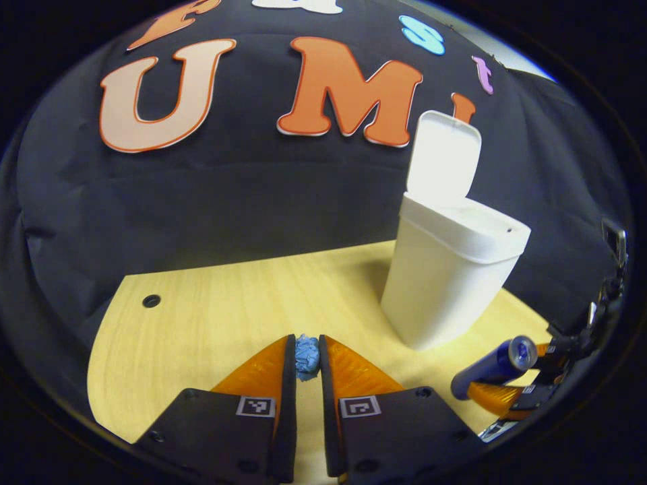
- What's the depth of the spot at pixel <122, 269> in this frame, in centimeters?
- about 37.9 centimetres
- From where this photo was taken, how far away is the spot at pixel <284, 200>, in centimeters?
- about 49.5 centimetres
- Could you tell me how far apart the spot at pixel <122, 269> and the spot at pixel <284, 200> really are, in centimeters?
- about 48.5 centimetres
